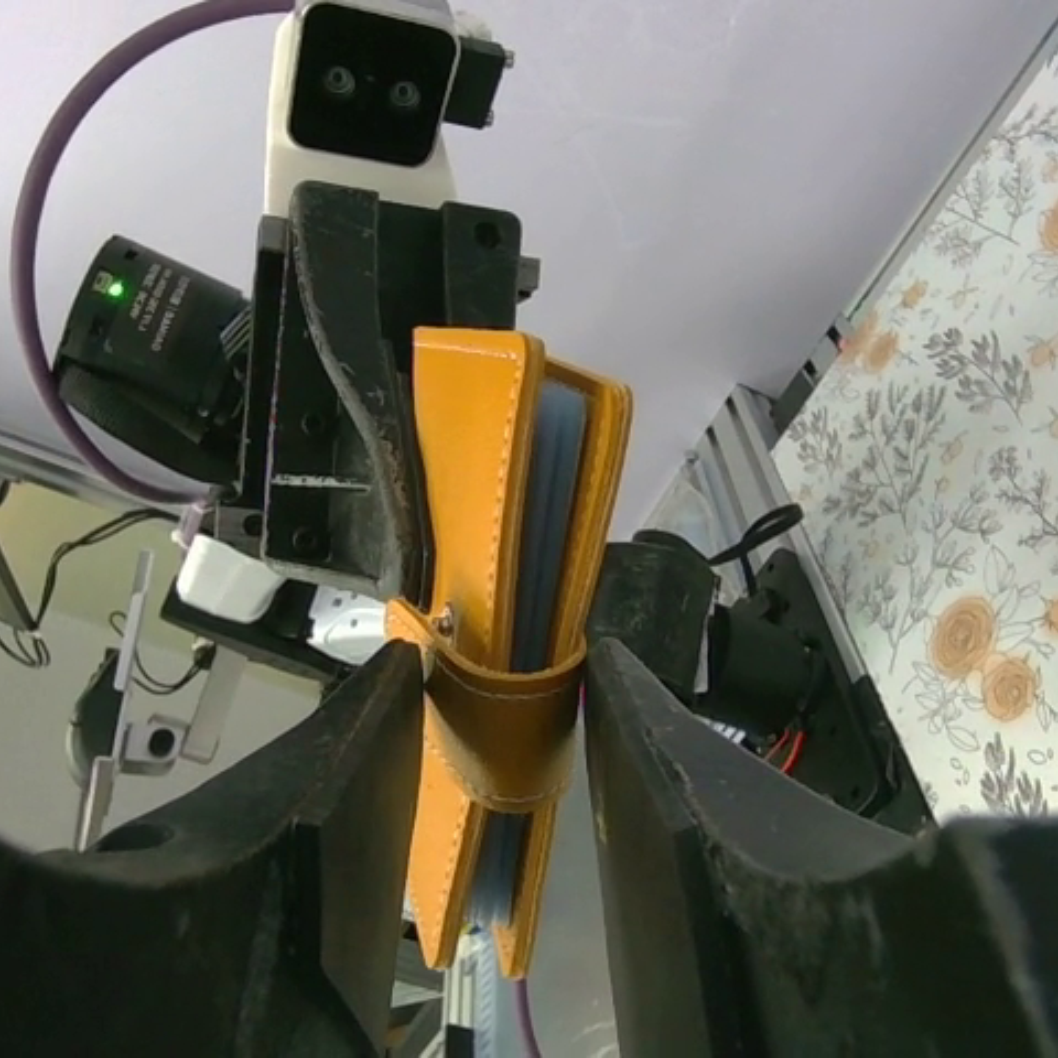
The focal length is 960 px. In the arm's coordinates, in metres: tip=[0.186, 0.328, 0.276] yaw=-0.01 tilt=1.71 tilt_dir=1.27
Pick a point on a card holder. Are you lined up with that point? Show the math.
Card holder: pixel (501, 715)
Going straight down, the gripper lands at: (502, 656)
Offset right in the image ≈ -0.002 m
Offset up in the image ≈ -0.012 m
Image right, in the arm's axes = (cos(yaw), sin(yaw)) = (cos(-0.01), sin(-0.01)) = (1.000, -0.010)
Image up, in the arm's axes = (-sin(yaw), cos(yaw)) = (0.010, 1.000)
Move = offset right × image right + offset up × image up = -0.002 × (1.000, -0.010) + (-0.012) × (0.010, 1.000) = (-0.002, -0.012) m
Goal = tip + move = (0.186, 0.328) + (-0.002, -0.012) = (0.184, 0.316) m
Length of the move = √((-0.002)² + (-0.012)²) = 0.012 m
Lined up (within 0.02 m)? 0.012 < 0.02, so yes
